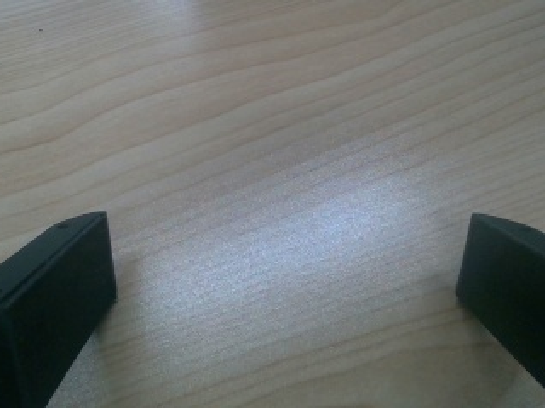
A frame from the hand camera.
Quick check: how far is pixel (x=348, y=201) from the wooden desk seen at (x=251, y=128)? roughly 0.040 metres
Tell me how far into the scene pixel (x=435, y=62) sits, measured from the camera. roughly 0.143 metres
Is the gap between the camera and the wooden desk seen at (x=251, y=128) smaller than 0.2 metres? yes
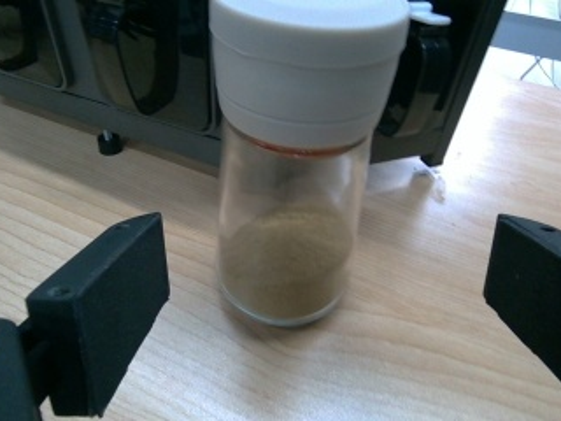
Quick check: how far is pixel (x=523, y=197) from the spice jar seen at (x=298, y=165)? roughly 0.222 metres
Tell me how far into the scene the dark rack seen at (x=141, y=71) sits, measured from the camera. roughly 0.192 metres
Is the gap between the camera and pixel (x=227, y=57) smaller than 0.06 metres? no
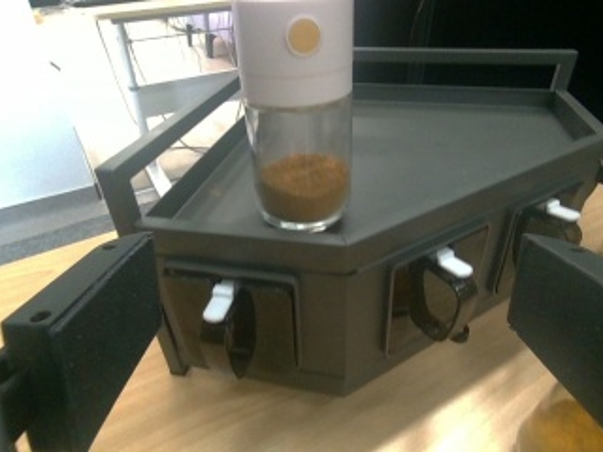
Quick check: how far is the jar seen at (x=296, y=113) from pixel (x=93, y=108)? roughly 2.777 metres
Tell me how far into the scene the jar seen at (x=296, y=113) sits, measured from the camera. roughly 0.201 metres
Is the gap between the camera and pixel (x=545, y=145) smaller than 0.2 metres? no
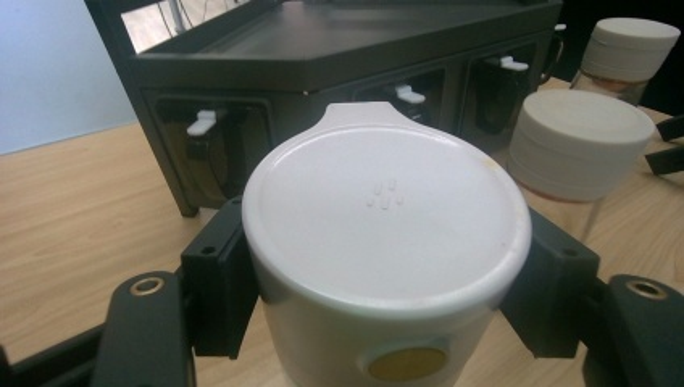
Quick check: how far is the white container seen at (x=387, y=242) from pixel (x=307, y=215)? roughly 0.016 metres
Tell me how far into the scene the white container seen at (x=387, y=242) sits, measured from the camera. roughly 0.061 metres
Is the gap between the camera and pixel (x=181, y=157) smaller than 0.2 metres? no
